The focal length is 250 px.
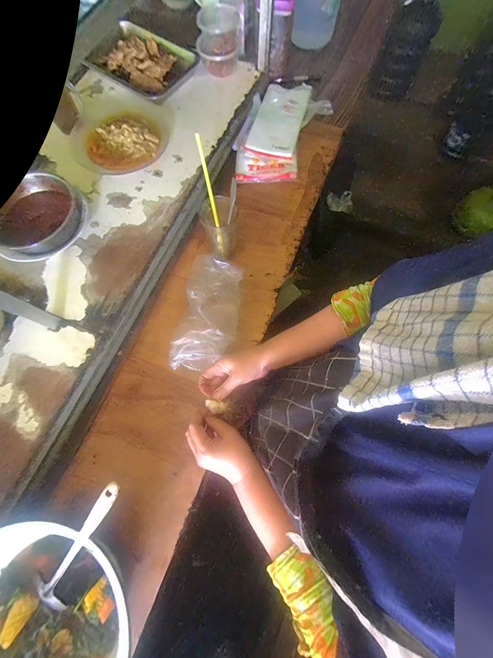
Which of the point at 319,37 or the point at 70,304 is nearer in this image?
the point at 70,304

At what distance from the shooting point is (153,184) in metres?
0.575

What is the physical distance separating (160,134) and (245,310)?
18.97 inches

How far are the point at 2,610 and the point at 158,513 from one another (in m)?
0.243

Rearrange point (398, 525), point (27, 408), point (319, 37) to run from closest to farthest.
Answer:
1. point (398, 525)
2. point (27, 408)
3. point (319, 37)

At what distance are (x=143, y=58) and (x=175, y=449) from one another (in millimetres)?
971

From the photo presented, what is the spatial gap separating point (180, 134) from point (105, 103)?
26.2 centimetres

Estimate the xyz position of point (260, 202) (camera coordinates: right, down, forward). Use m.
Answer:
(0.032, -0.312, 0.610)

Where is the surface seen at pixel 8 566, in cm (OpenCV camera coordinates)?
(-37.1, 37.0, 37.7)

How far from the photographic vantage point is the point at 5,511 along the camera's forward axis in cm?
33.9

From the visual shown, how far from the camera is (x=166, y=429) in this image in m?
0.475

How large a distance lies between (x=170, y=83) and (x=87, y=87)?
23.2 cm

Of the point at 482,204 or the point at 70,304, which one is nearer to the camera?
the point at 70,304

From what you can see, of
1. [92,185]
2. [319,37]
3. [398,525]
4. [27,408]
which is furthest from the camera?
[319,37]

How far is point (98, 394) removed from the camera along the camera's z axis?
1.564ft

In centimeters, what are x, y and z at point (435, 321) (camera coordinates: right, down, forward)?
(13.1, -0.5, 17.5)

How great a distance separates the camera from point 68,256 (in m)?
0.512

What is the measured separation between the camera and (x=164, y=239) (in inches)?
20.99

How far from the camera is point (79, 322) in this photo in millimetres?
475

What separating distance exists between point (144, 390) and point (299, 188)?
602 mm

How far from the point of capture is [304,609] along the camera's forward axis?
279 mm

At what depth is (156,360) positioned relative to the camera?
0.507m

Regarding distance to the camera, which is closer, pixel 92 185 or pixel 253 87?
pixel 92 185
